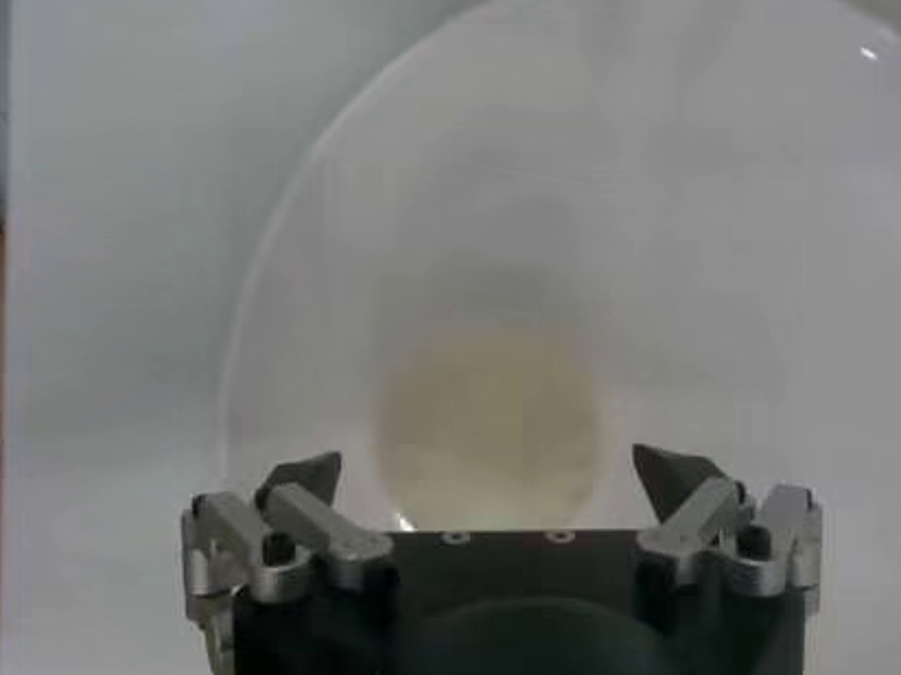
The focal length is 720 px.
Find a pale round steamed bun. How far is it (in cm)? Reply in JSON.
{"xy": [488, 416], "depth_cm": 26.0}
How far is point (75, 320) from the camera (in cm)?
24.7
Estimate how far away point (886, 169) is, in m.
0.27
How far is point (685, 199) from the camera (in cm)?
26.3
